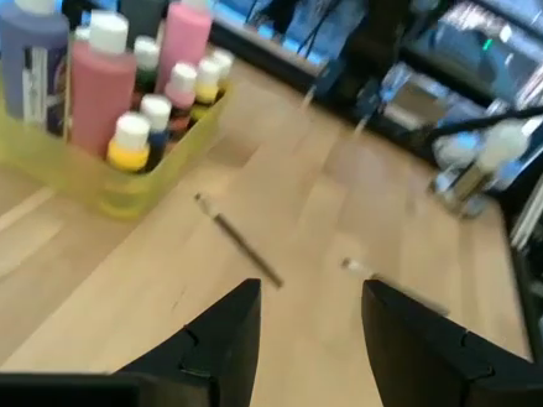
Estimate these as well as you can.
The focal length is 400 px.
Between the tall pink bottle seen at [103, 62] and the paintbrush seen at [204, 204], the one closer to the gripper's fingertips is the tall pink bottle.
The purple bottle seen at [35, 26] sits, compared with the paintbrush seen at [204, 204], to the left in the photo.
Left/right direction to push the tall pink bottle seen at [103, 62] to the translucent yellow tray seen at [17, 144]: left.
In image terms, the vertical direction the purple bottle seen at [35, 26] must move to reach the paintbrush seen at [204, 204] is down.
